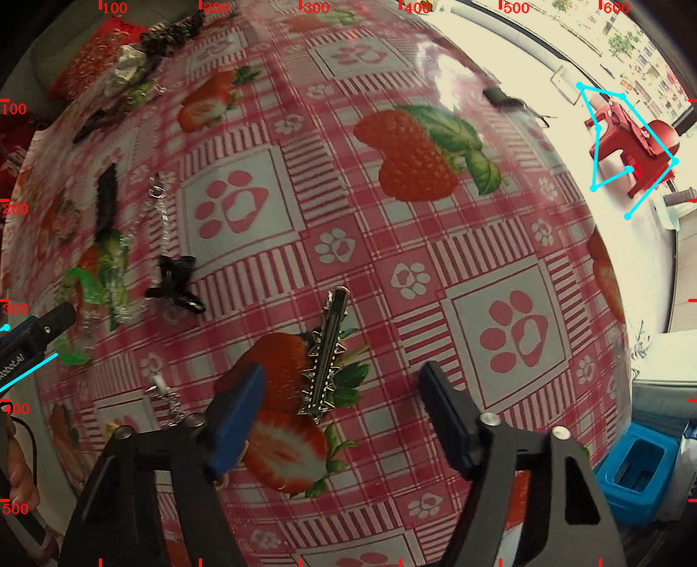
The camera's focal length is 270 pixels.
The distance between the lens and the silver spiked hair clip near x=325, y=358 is 121mm.
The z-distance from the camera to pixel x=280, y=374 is 123mm.
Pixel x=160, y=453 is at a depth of 58mm.
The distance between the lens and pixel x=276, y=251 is 133mm.
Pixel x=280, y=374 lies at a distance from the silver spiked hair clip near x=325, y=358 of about 24mm.
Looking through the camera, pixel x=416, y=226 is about 132mm away.
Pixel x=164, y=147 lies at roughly 154mm from the camera.
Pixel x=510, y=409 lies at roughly 116mm from the camera.
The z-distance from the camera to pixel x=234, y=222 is 137mm.
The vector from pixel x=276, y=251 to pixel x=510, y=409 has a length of 152mm.
